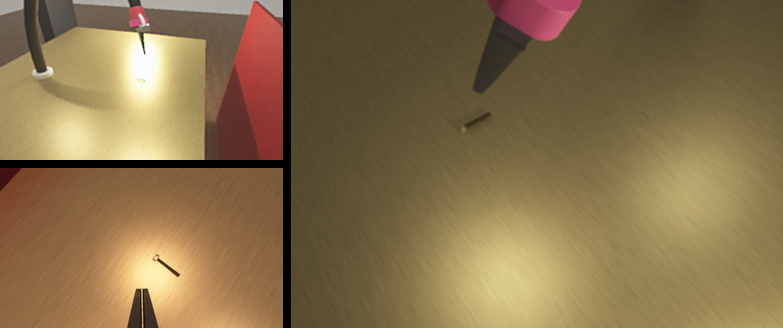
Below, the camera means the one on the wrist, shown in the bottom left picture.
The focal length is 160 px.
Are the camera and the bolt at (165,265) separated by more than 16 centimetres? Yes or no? yes
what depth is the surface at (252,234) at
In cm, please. 22.3 centimetres
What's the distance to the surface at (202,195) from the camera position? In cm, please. 23.8 centimetres
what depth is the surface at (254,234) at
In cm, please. 22.3 centimetres
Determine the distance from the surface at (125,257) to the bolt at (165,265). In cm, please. 5.8 centimetres
